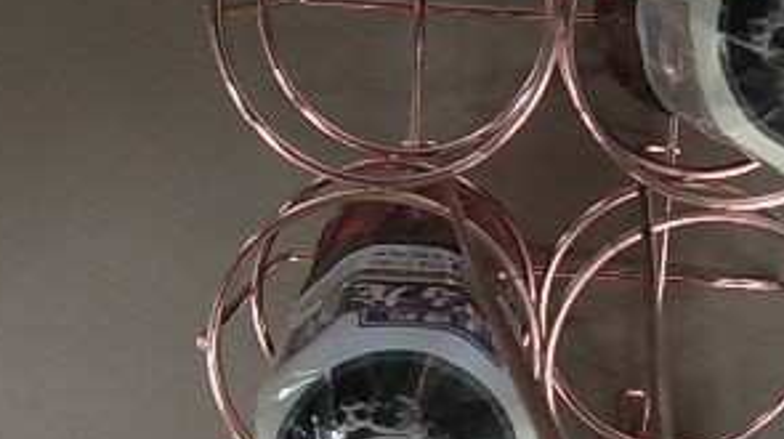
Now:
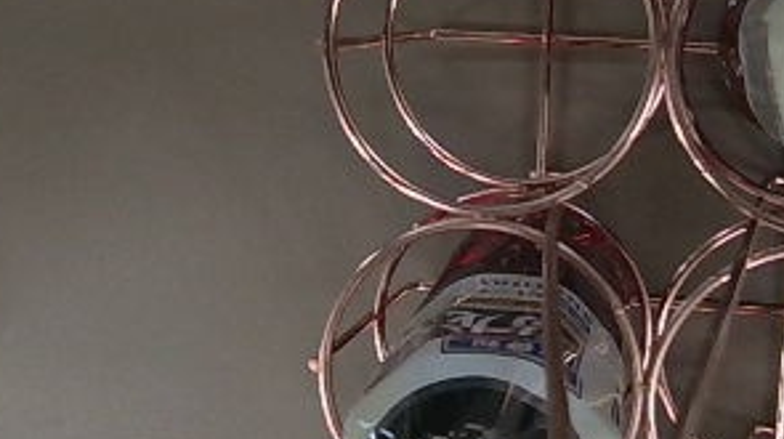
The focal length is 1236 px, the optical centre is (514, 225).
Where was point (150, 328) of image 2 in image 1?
[128, 313]
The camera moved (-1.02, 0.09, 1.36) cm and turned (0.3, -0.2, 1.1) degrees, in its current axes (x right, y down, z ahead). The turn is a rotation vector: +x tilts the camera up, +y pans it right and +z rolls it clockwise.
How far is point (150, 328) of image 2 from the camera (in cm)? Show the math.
In image 1: (128, 313)
Lens distortion: small
Without the rotation = (128, 313) rotated by (-0.3, 0.2, -1.1) degrees = (134, 327)
Shift in x = 134 − 150 = -16 px
Pixels from centre = 134 − 514 = -380 px
Depth = (focal length × move right − pixels from centre × move ahead) ÷ shift = (1236 × (-1.02) − (-380) × 1.36) ÷ (-16) = (-1260.72 − (-516.8)) ÷ (-16) = -743.92 ÷ (-16) = 46.5 cm
